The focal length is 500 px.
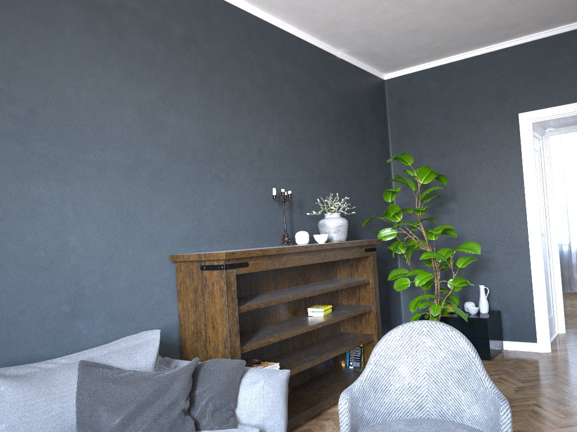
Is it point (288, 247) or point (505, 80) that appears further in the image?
point (505, 80)

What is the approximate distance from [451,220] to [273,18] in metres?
2.73

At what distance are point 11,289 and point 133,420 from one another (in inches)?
33.3

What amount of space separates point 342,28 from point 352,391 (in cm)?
327

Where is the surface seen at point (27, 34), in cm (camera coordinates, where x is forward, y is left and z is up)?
(239, 125, 91)

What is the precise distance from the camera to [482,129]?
5025 mm

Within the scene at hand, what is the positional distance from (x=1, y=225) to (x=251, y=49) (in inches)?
88.9

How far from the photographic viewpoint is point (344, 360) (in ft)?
14.4

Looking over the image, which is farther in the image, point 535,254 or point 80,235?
point 535,254

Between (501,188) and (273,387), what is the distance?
3586mm

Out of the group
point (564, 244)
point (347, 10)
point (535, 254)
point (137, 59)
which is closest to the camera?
point (137, 59)

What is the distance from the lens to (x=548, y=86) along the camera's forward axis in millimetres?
4662

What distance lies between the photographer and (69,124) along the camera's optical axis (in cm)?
254

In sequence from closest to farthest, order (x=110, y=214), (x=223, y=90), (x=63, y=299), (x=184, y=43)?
1. (x=63, y=299)
2. (x=110, y=214)
3. (x=184, y=43)
4. (x=223, y=90)

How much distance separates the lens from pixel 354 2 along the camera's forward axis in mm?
3835

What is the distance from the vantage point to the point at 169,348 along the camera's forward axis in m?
2.94

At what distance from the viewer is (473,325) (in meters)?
4.58

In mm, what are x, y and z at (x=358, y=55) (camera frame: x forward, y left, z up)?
(4964, -691, 1678)

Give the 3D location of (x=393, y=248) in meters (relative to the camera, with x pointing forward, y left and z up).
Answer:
(4.67, -0.98, -0.23)

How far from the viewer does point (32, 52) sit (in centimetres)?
241

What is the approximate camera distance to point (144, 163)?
9.48 ft

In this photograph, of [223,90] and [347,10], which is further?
[347,10]

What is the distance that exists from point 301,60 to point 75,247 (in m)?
2.63
